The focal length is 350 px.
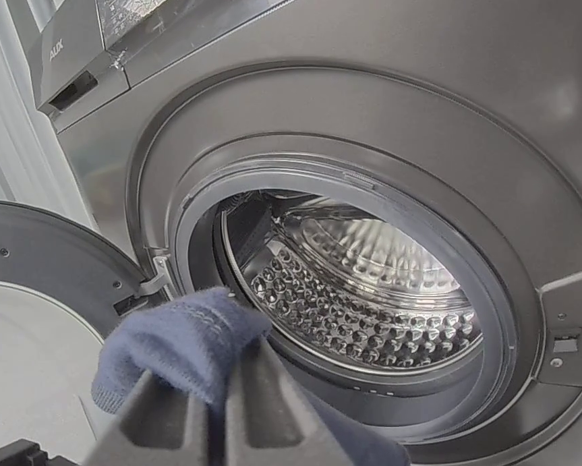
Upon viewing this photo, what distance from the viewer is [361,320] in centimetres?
55.2

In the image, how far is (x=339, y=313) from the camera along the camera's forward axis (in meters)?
0.561

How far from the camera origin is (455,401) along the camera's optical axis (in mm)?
312

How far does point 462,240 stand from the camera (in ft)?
0.691

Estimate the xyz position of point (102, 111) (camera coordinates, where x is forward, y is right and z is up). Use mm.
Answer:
(298, -185, 114)

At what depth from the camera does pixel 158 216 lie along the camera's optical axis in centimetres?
36.5

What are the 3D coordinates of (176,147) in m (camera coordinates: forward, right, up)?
(0.291, -0.100, 0.073)

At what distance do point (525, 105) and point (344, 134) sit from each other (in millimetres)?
102

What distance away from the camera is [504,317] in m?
0.225

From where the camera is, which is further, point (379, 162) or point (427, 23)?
point (379, 162)

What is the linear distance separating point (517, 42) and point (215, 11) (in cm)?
17.0

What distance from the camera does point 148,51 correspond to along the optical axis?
0.228 m

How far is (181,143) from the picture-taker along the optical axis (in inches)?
11.23

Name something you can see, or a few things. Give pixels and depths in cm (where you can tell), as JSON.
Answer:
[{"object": "blue cloth", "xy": [174, 337]}, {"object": "drum", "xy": [355, 298], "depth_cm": 59.4}]

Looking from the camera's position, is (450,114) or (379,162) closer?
(450,114)

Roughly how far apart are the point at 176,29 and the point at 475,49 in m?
0.187

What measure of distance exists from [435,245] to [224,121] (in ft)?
0.551
